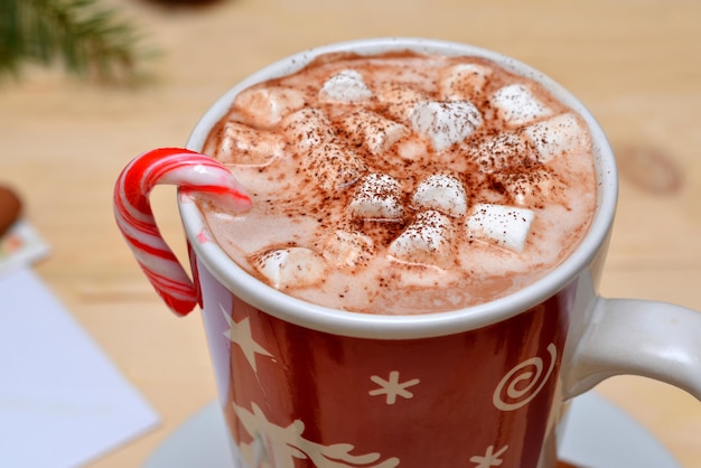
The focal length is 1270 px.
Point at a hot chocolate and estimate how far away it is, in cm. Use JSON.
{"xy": [403, 183], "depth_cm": 24.1}
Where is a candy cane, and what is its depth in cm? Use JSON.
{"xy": [143, 217], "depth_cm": 24.6}
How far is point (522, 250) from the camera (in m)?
0.227
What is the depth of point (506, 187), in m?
0.238
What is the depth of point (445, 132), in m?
0.247
